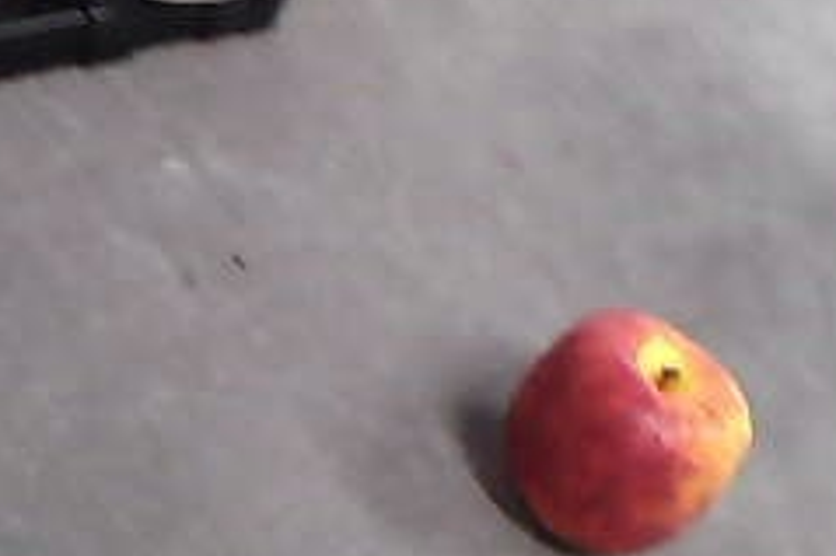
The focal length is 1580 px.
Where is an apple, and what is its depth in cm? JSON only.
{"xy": [627, 424], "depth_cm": 47.0}
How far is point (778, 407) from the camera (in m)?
0.61
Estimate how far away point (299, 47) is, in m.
0.64
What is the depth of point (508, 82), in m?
0.68
